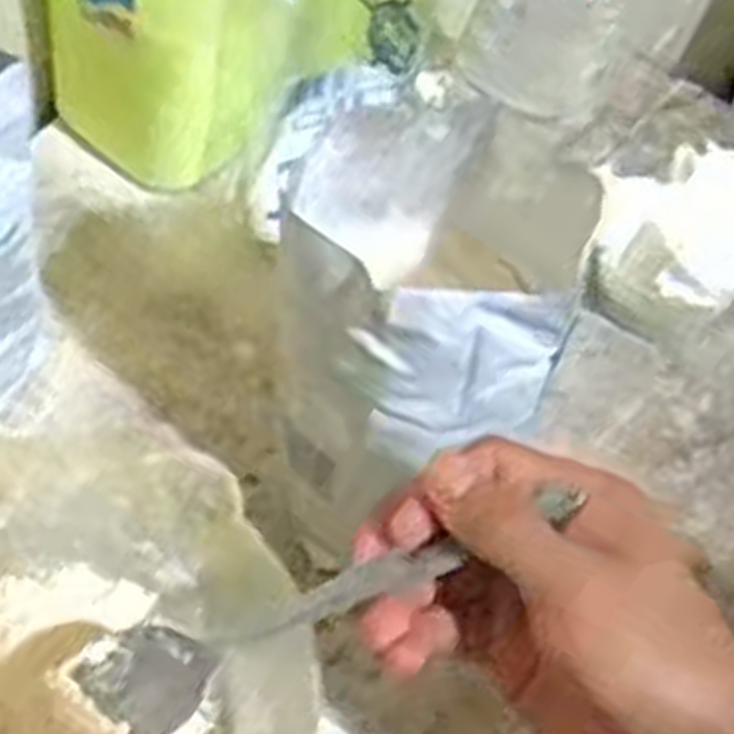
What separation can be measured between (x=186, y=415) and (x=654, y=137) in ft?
0.90

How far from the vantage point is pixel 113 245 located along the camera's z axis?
62.9 cm

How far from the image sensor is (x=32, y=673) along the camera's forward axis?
44.3cm

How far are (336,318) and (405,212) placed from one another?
0.08 meters

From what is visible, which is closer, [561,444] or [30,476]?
[30,476]

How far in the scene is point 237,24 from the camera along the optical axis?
1.920 feet

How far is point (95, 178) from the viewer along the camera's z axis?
64.5cm

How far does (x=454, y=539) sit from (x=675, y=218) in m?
0.25

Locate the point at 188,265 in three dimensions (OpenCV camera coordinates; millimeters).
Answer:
(-78, -43, 628)

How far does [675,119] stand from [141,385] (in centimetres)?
29.5

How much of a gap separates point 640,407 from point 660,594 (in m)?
0.23

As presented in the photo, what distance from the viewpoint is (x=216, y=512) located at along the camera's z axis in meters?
0.47

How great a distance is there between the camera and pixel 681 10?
1.37 m

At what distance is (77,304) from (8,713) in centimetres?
21.8

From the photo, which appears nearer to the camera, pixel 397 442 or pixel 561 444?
pixel 397 442

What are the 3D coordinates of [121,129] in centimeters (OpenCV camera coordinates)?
(-10.7, -10.1, 62.9)

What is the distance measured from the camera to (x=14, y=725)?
43.0 cm

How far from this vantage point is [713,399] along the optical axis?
2.035ft

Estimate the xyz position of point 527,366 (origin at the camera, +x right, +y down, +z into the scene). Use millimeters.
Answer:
(49, 1, 458)

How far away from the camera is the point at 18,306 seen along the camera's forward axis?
1.731ft
